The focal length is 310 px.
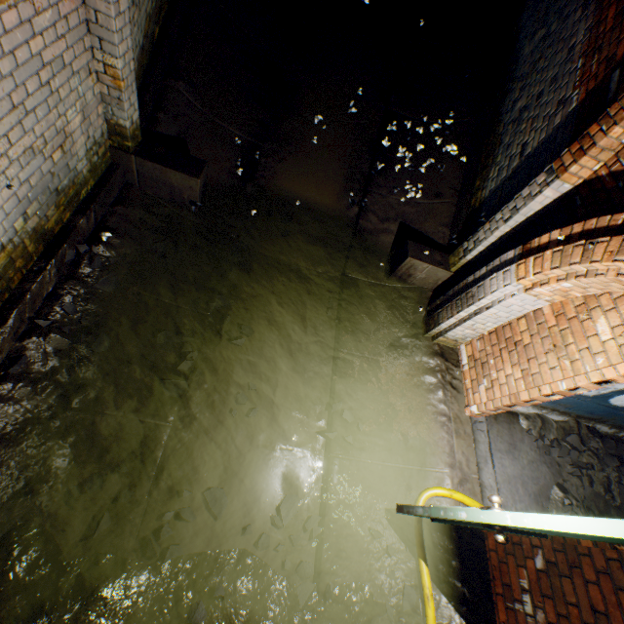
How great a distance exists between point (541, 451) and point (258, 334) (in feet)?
12.8

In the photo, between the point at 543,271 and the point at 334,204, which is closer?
the point at 543,271

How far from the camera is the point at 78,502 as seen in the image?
8.18 ft

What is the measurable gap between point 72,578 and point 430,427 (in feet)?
11.3

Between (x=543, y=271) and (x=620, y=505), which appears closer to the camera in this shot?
(x=543, y=271)

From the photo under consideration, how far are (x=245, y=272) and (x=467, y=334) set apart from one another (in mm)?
3011

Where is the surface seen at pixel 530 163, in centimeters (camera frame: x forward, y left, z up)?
(378, -265, 180)

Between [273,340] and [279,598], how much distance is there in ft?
7.96

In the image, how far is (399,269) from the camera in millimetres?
4406

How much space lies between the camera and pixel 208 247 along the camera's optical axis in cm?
407

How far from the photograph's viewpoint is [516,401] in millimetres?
3230

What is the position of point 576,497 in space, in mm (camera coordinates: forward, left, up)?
(3732, -3167, -2222)

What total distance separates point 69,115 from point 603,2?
5554 mm

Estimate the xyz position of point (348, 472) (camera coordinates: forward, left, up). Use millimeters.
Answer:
(3352, -393, -1723)

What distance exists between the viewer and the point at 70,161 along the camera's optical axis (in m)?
2.77

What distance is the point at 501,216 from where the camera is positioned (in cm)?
369

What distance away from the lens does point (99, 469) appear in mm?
2641

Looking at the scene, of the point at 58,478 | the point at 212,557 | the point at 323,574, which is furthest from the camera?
the point at 323,574

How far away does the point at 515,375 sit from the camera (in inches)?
132

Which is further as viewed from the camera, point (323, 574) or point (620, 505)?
point (620, 505)

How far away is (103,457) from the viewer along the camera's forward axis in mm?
2684

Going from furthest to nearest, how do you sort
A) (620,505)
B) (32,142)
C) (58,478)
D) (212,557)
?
1. (620,505)
2. (212,557)
3. (58,478)
4. (32,142)

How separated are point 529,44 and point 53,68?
5.78 metres
